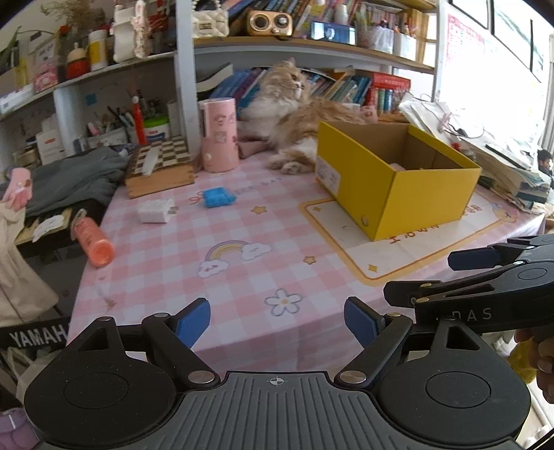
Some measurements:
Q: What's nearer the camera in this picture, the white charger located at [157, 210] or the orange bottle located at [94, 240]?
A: It's the orange bottle.
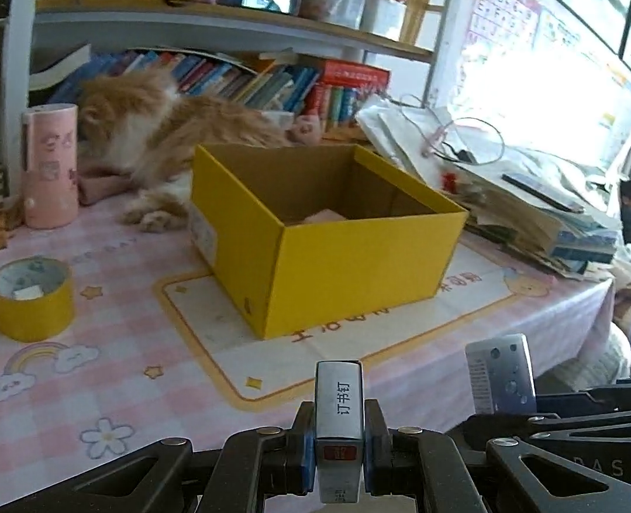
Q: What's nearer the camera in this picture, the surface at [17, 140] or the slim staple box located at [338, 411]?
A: It's the slim staple box located at [338, 411].
